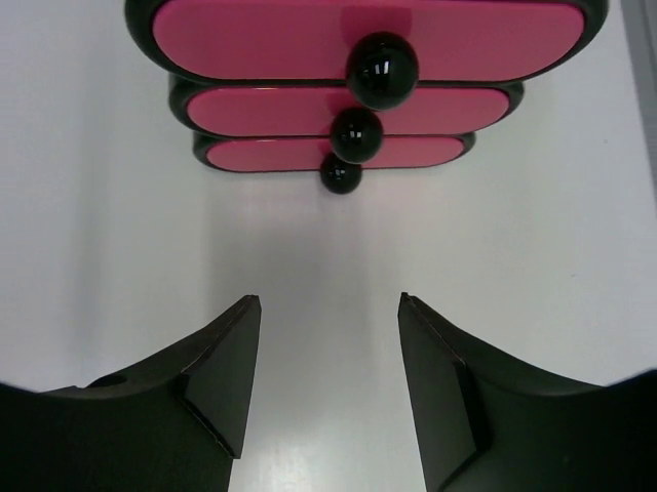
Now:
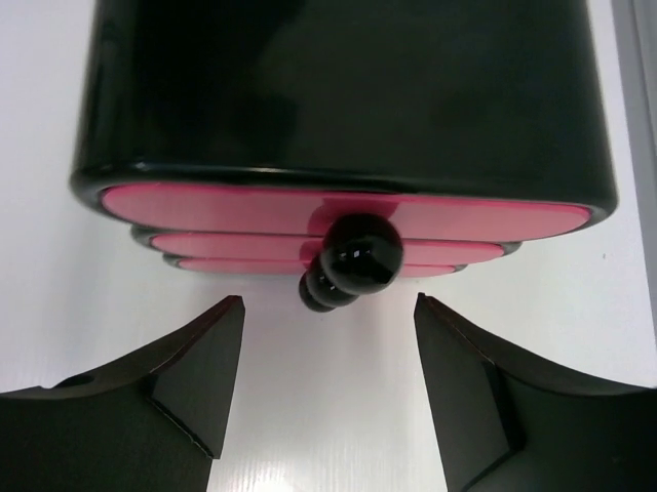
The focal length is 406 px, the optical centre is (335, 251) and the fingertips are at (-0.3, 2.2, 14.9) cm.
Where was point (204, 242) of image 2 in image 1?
[236, 105]
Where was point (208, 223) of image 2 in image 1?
[241, 67]
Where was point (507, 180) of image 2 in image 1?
out of view
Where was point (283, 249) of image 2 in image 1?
[306, 112]
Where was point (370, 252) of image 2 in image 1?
[389, 65]
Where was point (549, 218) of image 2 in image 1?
[550, 33]
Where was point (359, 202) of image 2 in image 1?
[377, 13]
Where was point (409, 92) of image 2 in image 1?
out of view
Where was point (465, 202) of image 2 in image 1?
[472, 6]
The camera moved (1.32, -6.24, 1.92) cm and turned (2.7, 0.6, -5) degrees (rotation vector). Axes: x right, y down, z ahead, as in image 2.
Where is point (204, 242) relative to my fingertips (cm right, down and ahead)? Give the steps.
In image 1: (236, 105)
Lens distortion: small
Without the rotation = (236, 105) rotated by (-2.7, -0.6, 5) degrees = (245, 118)
Shift in y = 118 - 242 = -124 px
Pixels from centre = 118 - 251 = -133 px
Depth = (focal length * move down - pixels from centre * move ahead) / shift = (406 * (-6.24) - (-133) * 1.92) / (-124) = (-2533.44 - (-255.36)) / (-124) = -2278.08 / (-124) = 18.4 cm
Right of the camera = (x - centre x) * depth / focal length = (204 - 335) * 18.4 / 406 = -5.9 cm
Down from the camera = (y - centre y) * depth / focal length = (242 - 251) * 18.4 / 406 = -0.4 cm
From the fingertips = (right, down, depth) - fingertips = (-5.9, -0.4, 18.4) - (-0.3, 2.2, 14.9) = (-5.6, -2.6, 3.5) cm
Between the fingers? no
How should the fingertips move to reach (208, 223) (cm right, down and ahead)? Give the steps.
In image 1: (241, 67)
Lens distortion: small
Without the rotation = (241, 67) rotated by (-2.7, -0.6, 5) degrees = (254, 82)
Shift in y = 82 - 223 = -141 px
Pixels from centre = 82 - 251 = -169 px
Depth = (focal length * move down - pixels from centre * move ahead) / shift = (406 * (-6.24) - (-169) * 1.92) / (-141) = (-2533.44 - (-324.48)) / (-141) = -2208.96 / (-141) = 15.7 cm
Right of the camera = (x - centre x) * depth / focal length = (208 - 335) * 15.7 / 406 = -4.9 cm
Down from the camera = (y - centre y) * depth / focal length = (223 - 251) * 15.7 / 406 = -1.1 cm
From the fingertips = (right, down, depth) - fingertips = (-4.9, -1.1, 15.7) - (-0.3, 2.2, 14.9) = (-4.6, -3.3, 0.8) cm
Between the fingers? no
